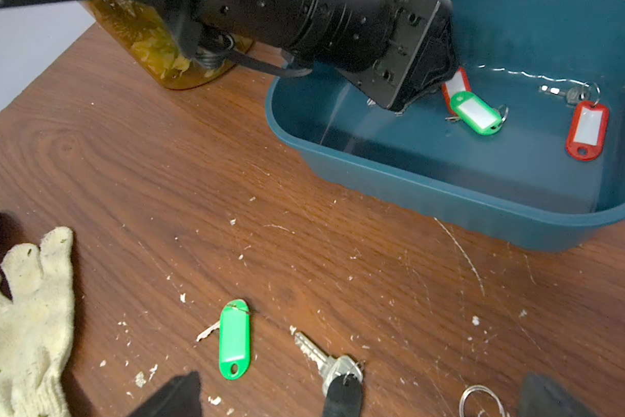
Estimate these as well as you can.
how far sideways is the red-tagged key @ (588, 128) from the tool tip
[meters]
0.175 m to the right

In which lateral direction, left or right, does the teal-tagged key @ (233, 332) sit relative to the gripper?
left

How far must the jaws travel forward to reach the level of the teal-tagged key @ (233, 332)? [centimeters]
12.1 cm

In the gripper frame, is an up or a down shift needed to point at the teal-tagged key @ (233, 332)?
down

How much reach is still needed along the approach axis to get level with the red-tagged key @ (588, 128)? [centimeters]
18.3 cm

